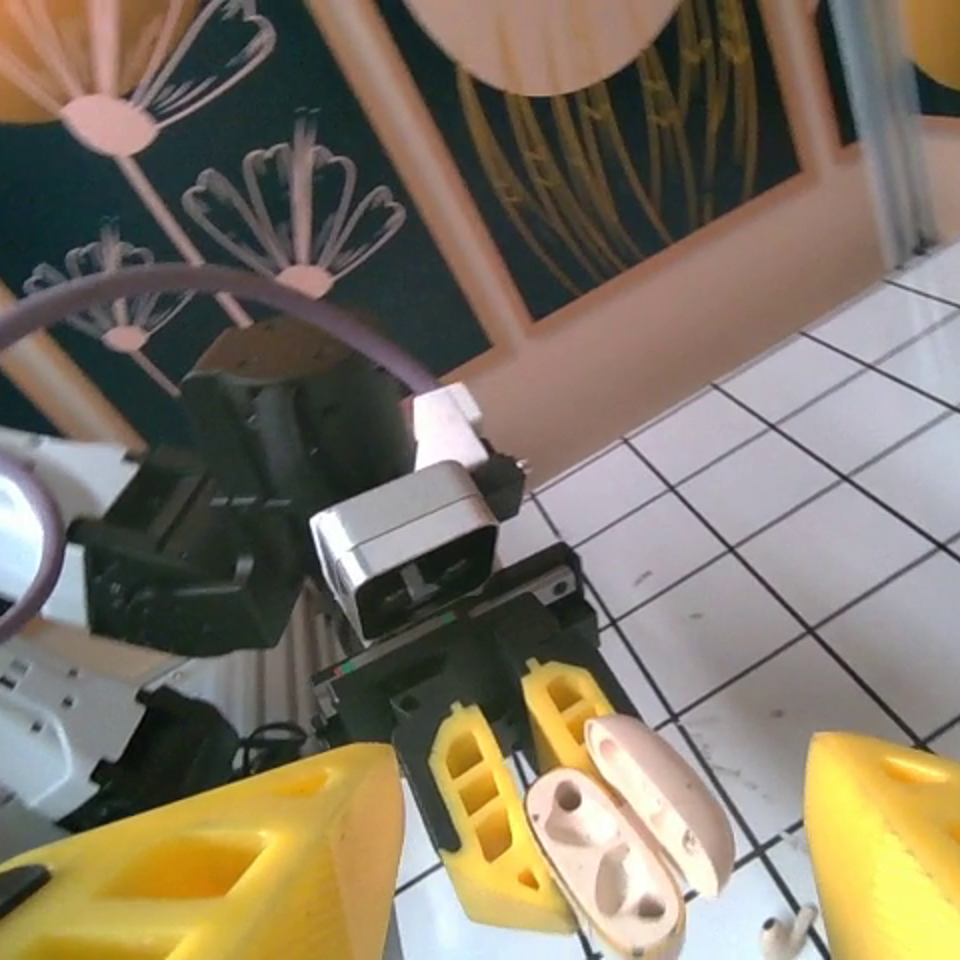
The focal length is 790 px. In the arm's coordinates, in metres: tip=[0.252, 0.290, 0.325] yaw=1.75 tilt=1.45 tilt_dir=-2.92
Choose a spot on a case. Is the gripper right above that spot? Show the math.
Case: at (613, 851)
Spot straight below the gripper: below the picture
Gap right in the picture ≈ -0.034 m
Gap up in the picture ≈ 0.055 m
Picture right, in the arm's axes = (cos(yaw), sin(yaw)) = (cos(1.75), sin(1.75)) = (-0.178, 0.984)
Picture up, in the arm's axes = (-sin(yaw), cos(yaw)) = (-0.984, -0.178)
Move = gap right × picture right + gap up × picture up = -0.034 × (-0.178, 0.984) + 0.055 × (-0.984, -0.178) = (-0.048, -0.043) m
Target = tip + move = (0.252, 0.290) + (-0.048, -0.043) = (0.204, 0.247) m
Length of the move = √((-0.048)² + (-0.043)²) = 0.064 m
Lined up (within 0.02 m)? 0.064 ≥ 0.02, so no
